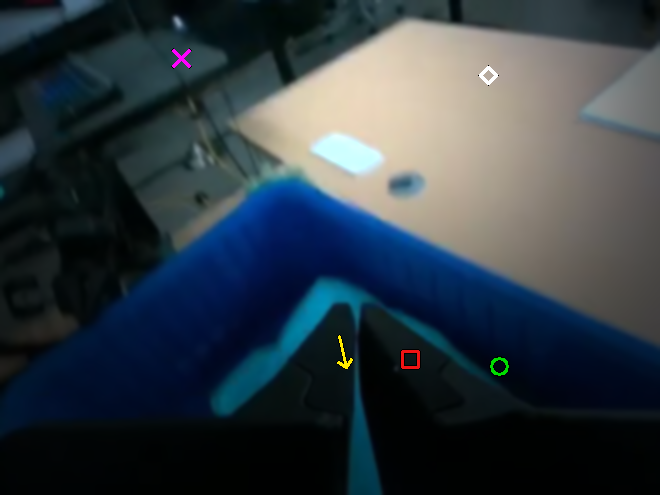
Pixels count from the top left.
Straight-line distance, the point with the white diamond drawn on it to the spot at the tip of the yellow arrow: 118.0 centimetres.
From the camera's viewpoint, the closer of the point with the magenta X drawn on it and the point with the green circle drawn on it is the point with the green circle drawn on it.
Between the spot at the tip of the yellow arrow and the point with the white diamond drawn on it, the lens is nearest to the spot at the tip of the yellow arrow.
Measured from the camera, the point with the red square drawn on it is 7.3 centimetres away.
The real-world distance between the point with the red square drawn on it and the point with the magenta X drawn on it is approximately 122.7 centimetres.
